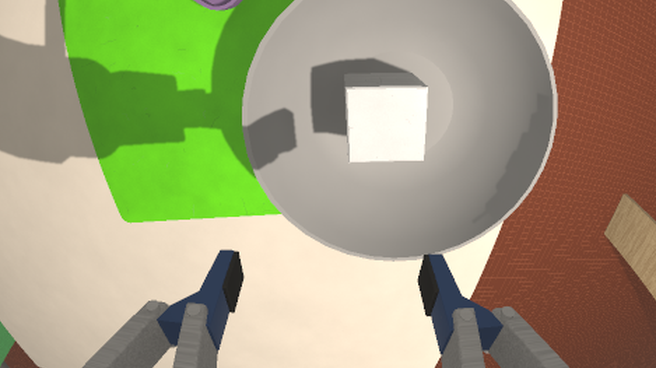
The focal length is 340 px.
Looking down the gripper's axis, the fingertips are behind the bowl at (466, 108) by 4.7 inches.
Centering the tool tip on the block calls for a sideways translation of 1.1 inches to the right.
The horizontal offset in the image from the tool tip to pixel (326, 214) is 0.2 inches to the left.
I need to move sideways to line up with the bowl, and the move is 3.5 inches to the right.
